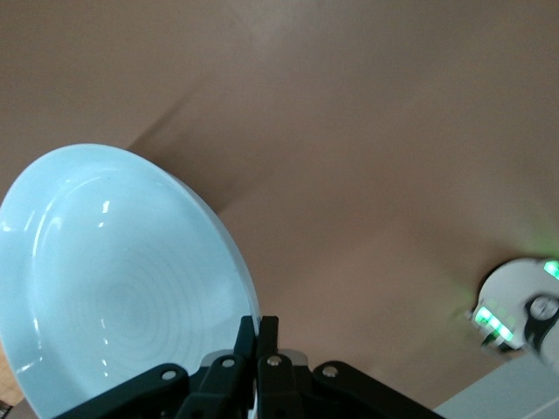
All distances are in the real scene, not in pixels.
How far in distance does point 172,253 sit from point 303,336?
597 mm

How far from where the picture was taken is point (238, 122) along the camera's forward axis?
53.0 centimetres

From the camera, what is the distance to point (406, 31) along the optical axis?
0.498 meters

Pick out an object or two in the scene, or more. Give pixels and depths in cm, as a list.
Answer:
- plate (122, 288): 18.1 cm

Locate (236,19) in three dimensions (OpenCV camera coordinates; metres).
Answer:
(-0.064, -0.271, 0.475)

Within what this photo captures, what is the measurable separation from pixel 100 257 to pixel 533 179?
0.707m

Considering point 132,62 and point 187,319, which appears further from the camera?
point 132,62

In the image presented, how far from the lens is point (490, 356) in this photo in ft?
2.542

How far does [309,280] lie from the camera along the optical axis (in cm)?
65.3

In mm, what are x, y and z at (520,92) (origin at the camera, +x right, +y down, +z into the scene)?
(390, -193, 547)

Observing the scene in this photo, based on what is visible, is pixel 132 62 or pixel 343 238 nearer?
pixel 132 62

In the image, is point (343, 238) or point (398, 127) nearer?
point (398, 127)

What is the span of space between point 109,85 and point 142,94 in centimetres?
4.8

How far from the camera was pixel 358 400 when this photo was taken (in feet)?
0.310

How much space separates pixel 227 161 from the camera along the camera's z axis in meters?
0.552

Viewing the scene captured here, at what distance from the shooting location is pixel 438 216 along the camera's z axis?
24.51 inches

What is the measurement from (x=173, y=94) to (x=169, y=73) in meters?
0.030

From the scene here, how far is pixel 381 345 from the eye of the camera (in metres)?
0.732
